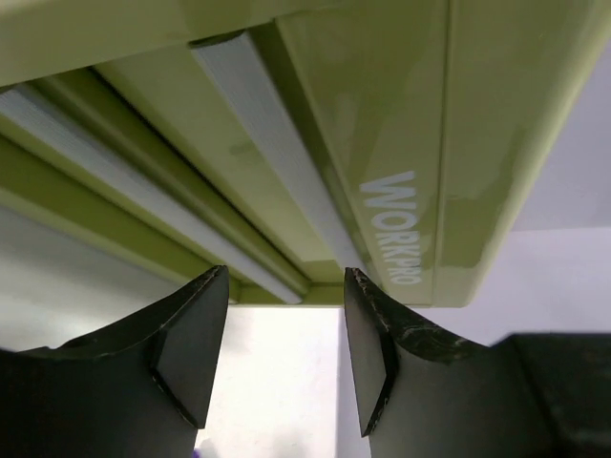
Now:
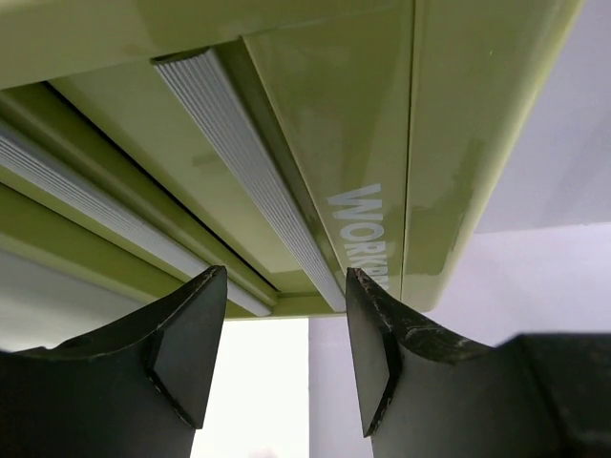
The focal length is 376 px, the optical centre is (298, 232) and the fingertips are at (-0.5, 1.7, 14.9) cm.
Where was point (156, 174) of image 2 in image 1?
[190, 159]
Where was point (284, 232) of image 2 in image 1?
[316, 220]
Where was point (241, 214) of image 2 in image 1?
[274, 201]
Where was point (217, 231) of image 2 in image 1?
[251, 218]
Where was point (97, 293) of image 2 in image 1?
[136, 273]
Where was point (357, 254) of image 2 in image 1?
[389, 244]
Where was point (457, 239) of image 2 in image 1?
[495, 230]
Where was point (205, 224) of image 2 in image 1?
[240, 211]
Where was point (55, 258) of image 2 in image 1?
[98, 238]
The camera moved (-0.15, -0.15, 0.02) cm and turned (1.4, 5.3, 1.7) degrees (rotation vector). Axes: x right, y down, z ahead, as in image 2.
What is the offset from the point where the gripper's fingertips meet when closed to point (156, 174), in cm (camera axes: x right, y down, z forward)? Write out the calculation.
Same point in image 1: (190, 159)
Lens distortion: small
Corrected for the turn = (190, 159) rotated by (-1.4, -5.3, -1.7) degrees = (150, 170)
Disparity in x = 150 - 156 = -6 px, too small to triangulate
Estimated depth ≈ 13.3 cm
Right of the camera = (x - centre x) × depth / focal length = (156 - 298) × 13.3 / 376 = -5.0 cm
Down from the camera = (y - centre y) × depth / focal length = (174 - 232) × 13.3 / 376 = -2.1 cm
From the fingertips = (right, down, depth) - fingertips = (-5.0, -2.1, 13.3) - (-0.5, 1.7, 14.9) = (-4.5, -3.8, -1.6) cm
Would the fingertips close on that exact spot? no
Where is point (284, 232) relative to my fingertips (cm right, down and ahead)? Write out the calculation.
Same point in image 1: (316, 220)
Lens distortion: small
Corrected for the turn = (316, 220) rotated by (-1.4, -5.3, -1.7) degrees = (281, 229)
Disparity in x = 281 - 284 = -3 px, too small to triangulate
Estimated depth ≈ 14.6 cm
Right of the camera = (x - centre x) × depth / focal length = (284 - 298) × 14.6 / 376 = -0.5 cm
Down from the camera = (y - centre y) × depth / focal length = (232 - 232) × 14.6 / 376 = 0.0 cm
From the fingertips = (right, down, depth) - fingertips = (-0.5, 0.0, 14.6) - (-0.5, 1.7, 14.9) = (0.0, -1.7, -0.3) cm
Would the fingertips close on that exact spot? maybe
